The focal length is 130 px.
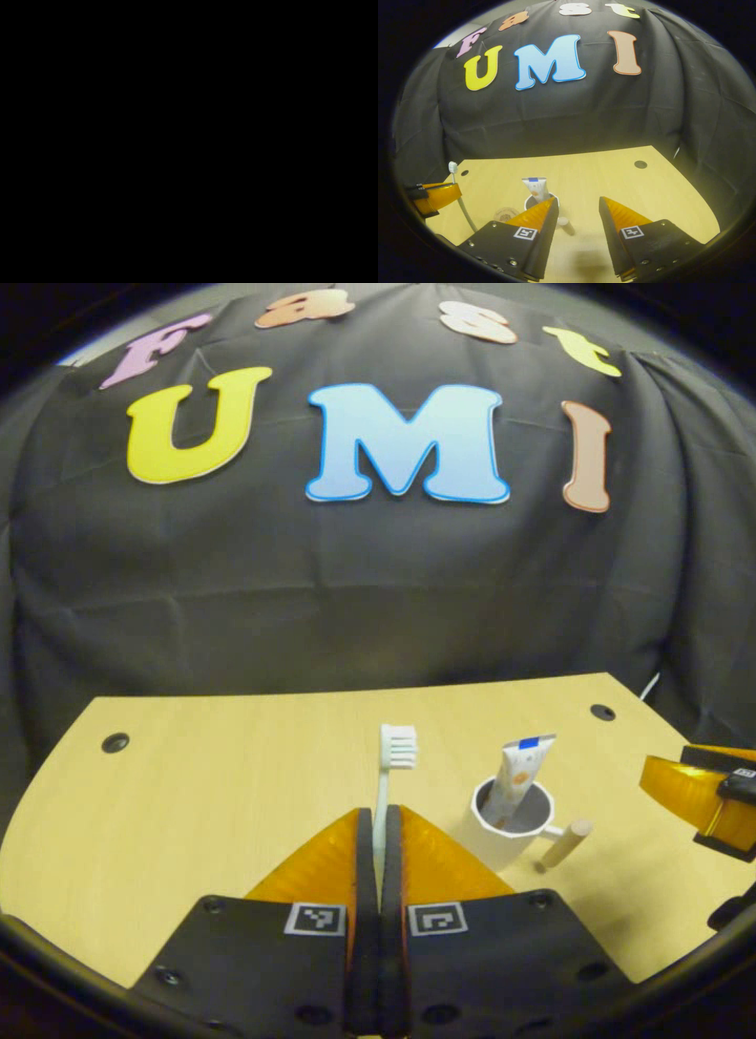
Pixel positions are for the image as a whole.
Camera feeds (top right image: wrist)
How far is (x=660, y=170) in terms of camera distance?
0.374 m

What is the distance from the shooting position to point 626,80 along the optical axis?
19.52 inches

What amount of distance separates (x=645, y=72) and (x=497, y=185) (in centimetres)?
90.5

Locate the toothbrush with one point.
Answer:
(452, 170)

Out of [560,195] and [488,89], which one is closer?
[560,195]

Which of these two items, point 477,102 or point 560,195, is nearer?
point 560,195

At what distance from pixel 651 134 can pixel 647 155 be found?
7.82 inches

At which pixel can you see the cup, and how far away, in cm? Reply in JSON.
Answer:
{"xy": [530, 202], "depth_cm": 25.4}

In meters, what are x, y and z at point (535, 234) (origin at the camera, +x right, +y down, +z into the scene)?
(-0.024, 0.073, 0.063)

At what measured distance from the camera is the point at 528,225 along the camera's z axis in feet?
0.264

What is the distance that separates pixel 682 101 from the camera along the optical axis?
1.474 ft

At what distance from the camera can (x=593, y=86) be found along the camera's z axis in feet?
1.685

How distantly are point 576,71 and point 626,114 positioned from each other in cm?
34.0

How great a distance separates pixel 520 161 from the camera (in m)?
0.573

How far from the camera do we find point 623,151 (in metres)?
0.555

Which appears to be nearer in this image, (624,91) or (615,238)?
(615,238)

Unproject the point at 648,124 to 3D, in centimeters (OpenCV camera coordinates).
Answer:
(44.4, -11.1, 58.5)

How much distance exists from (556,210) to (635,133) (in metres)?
0.638

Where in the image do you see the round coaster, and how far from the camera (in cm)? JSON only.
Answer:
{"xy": [506, 214], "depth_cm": 28.5}

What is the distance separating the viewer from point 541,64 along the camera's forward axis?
48.4 cm
